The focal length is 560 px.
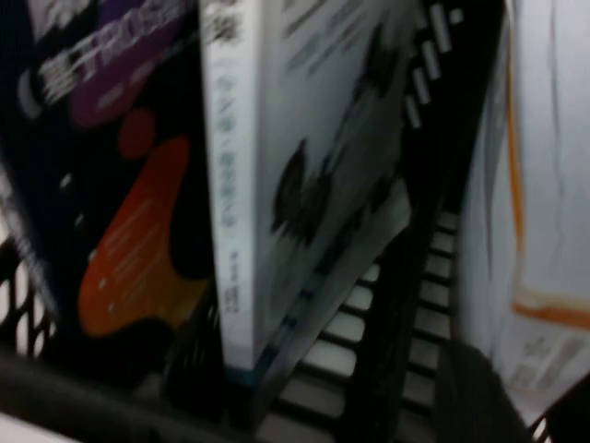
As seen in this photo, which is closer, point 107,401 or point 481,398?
point 481,398

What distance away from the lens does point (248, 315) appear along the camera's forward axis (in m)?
0.214

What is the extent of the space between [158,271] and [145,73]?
0.097 meters

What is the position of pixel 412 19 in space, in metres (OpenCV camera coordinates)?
(0.064, -0.115, 0.304)

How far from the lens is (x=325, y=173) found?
242mm

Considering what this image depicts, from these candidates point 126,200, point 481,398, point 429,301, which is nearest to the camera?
point 481,398

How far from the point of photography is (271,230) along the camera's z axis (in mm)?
202

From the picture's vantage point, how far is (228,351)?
23.1cm

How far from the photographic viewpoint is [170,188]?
0.268m

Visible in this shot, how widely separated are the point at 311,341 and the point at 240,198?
0.154m

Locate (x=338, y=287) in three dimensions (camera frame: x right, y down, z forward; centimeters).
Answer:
(2.7, 3.2, 33.1)

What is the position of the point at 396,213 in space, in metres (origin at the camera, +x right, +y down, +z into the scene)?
(0.070, -0.014, 0.380)

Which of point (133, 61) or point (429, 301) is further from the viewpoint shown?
point (429, 301)

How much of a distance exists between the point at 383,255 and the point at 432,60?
0.124 m

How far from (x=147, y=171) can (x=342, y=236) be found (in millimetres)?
112

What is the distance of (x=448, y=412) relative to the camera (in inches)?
3.94

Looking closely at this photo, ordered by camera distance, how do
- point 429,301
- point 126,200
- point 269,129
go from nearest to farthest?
point 269,129, point 126,200, point 429,301

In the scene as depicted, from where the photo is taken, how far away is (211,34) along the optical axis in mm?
139

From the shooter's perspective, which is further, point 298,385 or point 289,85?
point 298,385

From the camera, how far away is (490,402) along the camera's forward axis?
3.51 inches

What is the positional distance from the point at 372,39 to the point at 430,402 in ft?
0.608

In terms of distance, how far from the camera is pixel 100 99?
0.212 meters

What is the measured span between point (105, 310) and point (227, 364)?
0.060 metres
